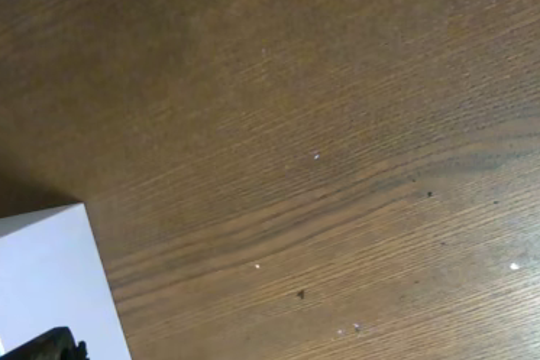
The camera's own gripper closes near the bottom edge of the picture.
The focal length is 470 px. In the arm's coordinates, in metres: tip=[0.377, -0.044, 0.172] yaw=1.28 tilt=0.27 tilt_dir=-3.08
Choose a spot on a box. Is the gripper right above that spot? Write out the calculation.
Box: at (29, 255)
Going straight down, the gripper lands at: (335, 188)
Offset right in the image ≈ -0.151 m
Offset up in the image ≈ -0.026 m
Image right, in the arm's axes = (cos(yaw), sin(yaw)) = (cos(1.28), sin(1.28)) = (0.287, 0.958)
Image up, in the arm's axes = (-sin(yaw), cos(yaw)) = (-0.958, 0.287)
Move = offset right × image right + offset up × image up = -0.151 × (0.287, 0.958) + (-0.026) × (-0.958, 0.287) = (-0.018, -0.152) m
Goal = tip + move = (0.377, -0.044) + (-0.018, -0.152) = (0.359, -0.196) m
Distance to move = √((-0.018)² + (-0.152)²) = 0.153 m
Lined up (within 0.02 m)? 0.153 ≥ 0.02, so no
